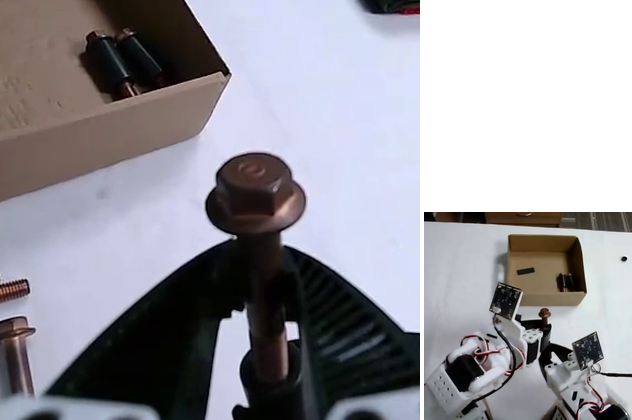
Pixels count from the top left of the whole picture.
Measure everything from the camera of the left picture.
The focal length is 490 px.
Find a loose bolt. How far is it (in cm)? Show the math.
Pixel: (13, 349)
Endpoints: (11, 392), (12, 316)
Size in the image = √((12 − 11)² + (392 − 316)²) = 76 px
True size ≈ 3.5 cm
Depth = focal length × true size / size in the image = 490 × 3.5 / 76 = 22.6 cm
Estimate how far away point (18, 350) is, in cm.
23.8
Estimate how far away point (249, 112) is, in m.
0.39
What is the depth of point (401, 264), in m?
0.37
